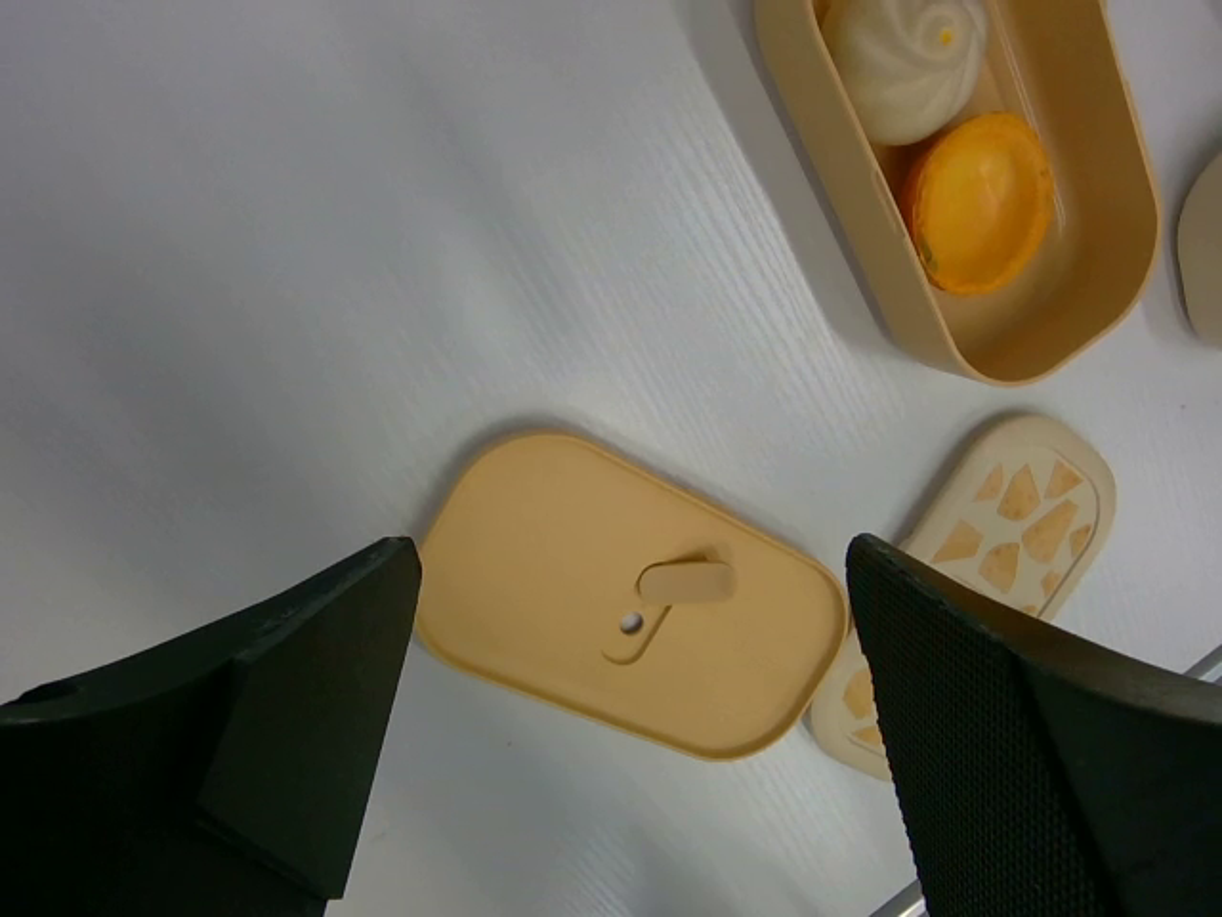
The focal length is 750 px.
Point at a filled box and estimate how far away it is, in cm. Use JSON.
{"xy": [1070, 287], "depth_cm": 30.9}
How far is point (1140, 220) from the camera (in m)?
0.284
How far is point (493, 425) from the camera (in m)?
0.270
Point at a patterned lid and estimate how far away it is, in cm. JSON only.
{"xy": [993, 537], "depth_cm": 34.4}
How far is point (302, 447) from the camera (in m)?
0.254
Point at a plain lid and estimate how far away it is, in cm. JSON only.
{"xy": [556, 554], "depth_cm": 28.6}
